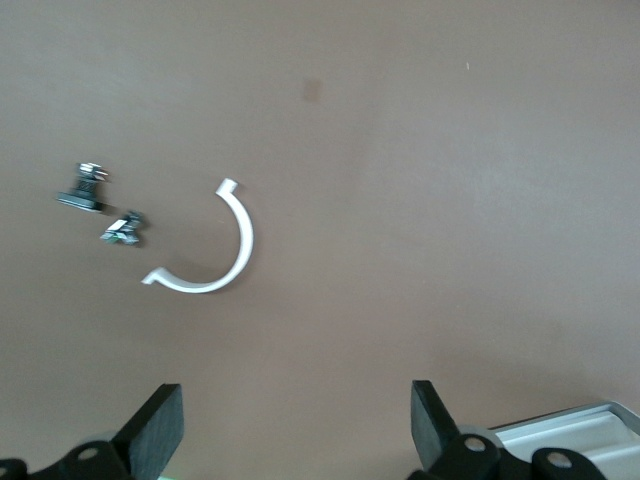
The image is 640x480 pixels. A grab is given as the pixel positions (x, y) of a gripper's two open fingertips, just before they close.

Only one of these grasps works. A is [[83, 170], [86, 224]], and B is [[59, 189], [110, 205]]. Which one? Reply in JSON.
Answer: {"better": "B", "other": "finger_hits_object"}

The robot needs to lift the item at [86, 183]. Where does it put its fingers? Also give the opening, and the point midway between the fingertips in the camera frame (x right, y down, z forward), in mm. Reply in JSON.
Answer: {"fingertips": [[84, 156], [90, 216]], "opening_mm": 85, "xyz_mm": [-338, -82, 552]}

